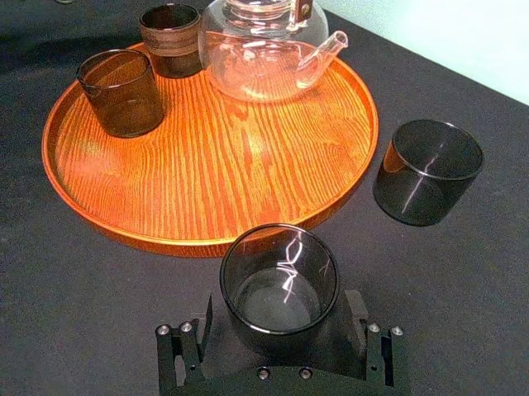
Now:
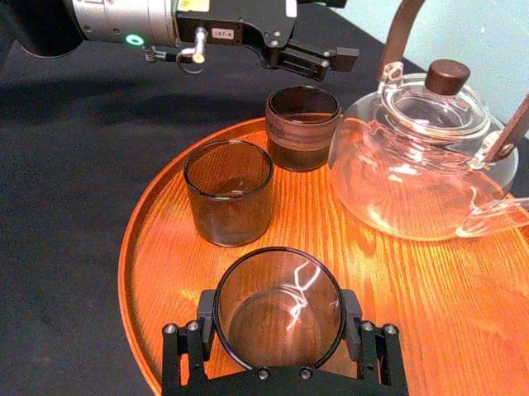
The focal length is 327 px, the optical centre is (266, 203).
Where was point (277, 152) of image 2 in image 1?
[159, 64]
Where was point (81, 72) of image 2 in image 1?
out of view
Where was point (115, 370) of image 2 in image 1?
[65, 230]
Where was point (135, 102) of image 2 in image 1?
[15, 52]
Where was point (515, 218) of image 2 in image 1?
[324, 59]
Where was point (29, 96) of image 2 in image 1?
out of view
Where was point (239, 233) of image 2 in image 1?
[140, 123]
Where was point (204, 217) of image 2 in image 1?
[107, 113]
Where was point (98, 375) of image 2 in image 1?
[53, 236]
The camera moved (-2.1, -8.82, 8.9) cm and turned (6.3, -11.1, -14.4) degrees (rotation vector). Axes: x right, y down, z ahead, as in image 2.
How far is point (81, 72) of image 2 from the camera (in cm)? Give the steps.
Match in image 1: out of view, so can't triangulate
Depth by eye ≈ 48.2 cm
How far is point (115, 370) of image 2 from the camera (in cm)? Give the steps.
Match in image 1: (65, 230)
Lens distortion: small
Corrected for the turn = (65, 230) rotated by (-6.3, 11.1, 14.4) degrees = (138, 223)
Shift in y = 223 - 370 = -147 px
Pixels from centre = 223 - 203 = 20 px
Depth = (focal length · move down - pixels from centre · move ahead) / shift = (327 · (-8.82) - 20 · 8.9) / (-147) = (-2884.14 - 178) / (-147) = -3062.14 / (-147) = 20.8 cm
